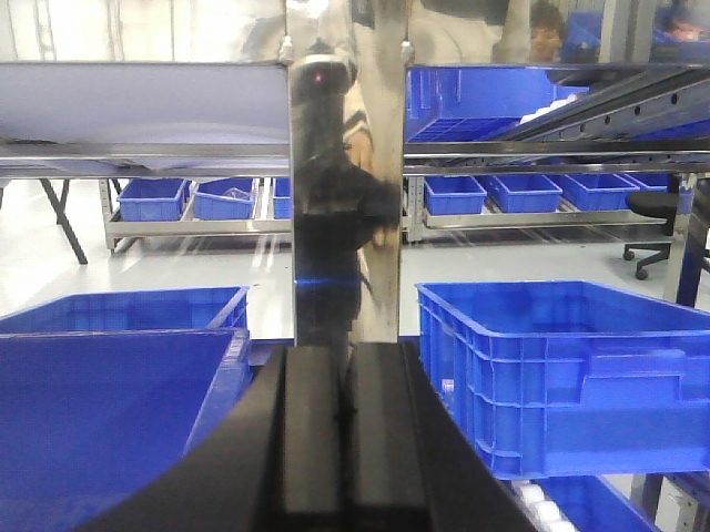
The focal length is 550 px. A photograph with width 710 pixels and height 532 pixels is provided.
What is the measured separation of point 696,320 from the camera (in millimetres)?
680

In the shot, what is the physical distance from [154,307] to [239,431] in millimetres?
896

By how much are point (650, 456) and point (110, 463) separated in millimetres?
547

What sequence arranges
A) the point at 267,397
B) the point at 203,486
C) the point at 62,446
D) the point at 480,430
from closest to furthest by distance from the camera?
the point at 203,486 < the point at 267,397 < the point at 62,446 < the point at 480,430

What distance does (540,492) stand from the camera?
602mm

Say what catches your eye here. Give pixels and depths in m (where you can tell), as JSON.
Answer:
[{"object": "blue crate", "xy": [566, 378], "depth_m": 0.566}, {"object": "blue box", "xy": [101, 421], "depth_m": 0.514}, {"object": "polished steel post", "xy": [345, 200]}]

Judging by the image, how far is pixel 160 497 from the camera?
0.228 feet

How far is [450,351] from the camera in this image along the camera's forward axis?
2.328 feet

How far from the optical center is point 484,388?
59.5 centimetres

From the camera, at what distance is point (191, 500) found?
0.227 ft

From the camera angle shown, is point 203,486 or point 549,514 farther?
point 549,514

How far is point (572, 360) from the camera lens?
560 millimetres

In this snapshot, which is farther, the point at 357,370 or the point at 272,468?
the point at 357,370

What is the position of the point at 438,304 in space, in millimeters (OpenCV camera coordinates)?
(129, 84, 734)

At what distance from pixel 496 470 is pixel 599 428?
116 millimetres

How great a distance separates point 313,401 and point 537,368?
1.704 ft

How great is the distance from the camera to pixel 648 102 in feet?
1.599

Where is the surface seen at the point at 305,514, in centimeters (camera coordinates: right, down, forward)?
(-0.5, 3.9, 7.8)
